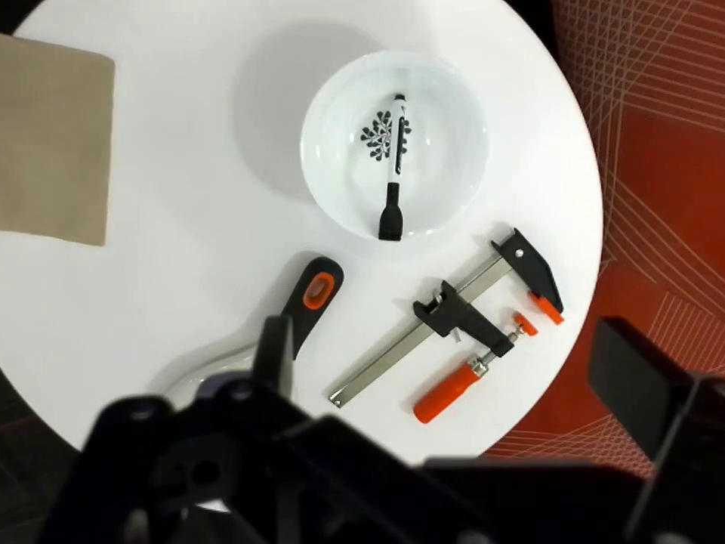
> What depth would a depth sensor at the camera report for the red handle at (x=448, y=394)?
[a] 909mm
[b] 585mm
b
> Is the spot at (x=637, y=504) set back farther from the camera than the white bowl at (x=452, y=165)?
[a] Yes
[b] No
b
> In this picture, how far from the camera is the round white table at (x=188, y=227)?
[a] 1532mm
[b] 869mm
[c] 493mm
[d] 2699mm
c
> Which one is closer up, the marker at (x=396, y=151) or the spot at (x=106, y=397)?
[a] the marker at (x=396, y=151)
[b] the spot at (x=106, y=397)
a
> How far does the spot at (x=689, y=245) lie from the point of view of this shot?
[a] 844mm
[b] 432mm
[c] 221mm
[d] 1652mm
a
